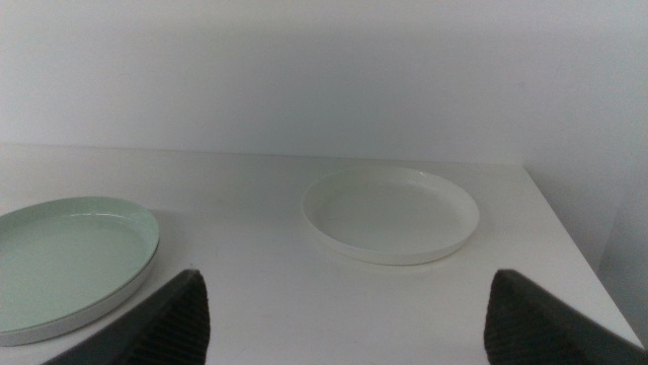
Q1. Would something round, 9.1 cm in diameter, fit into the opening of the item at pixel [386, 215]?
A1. Yes

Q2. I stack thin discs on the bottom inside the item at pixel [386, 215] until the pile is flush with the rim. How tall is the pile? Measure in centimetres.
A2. 1.6 cm

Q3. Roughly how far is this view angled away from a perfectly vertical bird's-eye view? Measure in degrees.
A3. 63 degrees

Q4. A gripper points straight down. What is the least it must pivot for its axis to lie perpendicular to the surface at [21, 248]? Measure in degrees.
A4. 2 degrees

